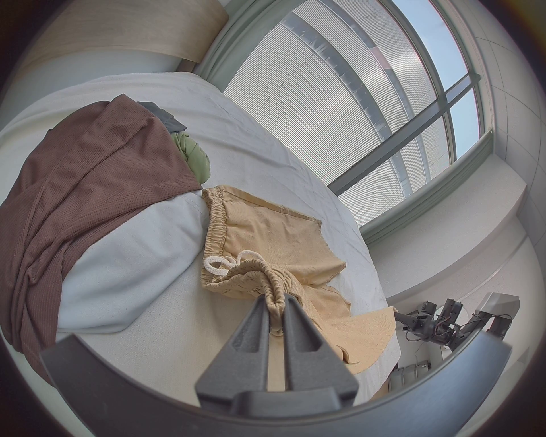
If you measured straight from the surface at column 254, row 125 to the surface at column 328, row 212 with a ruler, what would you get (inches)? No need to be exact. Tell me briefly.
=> Straight-line distance, the surface at column 254, row 125 to the surface at column 328, row 212: 27 in.
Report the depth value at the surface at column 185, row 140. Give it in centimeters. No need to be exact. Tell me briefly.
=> From the lens, the surface at column 185, row 140 is about 24 cm away.
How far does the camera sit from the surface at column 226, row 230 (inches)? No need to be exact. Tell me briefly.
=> The range from the camera to the surface at column 226, row 230 is 8 in.
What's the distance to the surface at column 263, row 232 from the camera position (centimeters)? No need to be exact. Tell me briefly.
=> From the lens, the surface at column 263, row 232 is about 31 cm away.
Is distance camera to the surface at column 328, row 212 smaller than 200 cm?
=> yes
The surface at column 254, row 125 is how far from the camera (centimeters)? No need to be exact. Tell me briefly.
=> The surface at column 254, row 125 sits 79 cm from the camera.
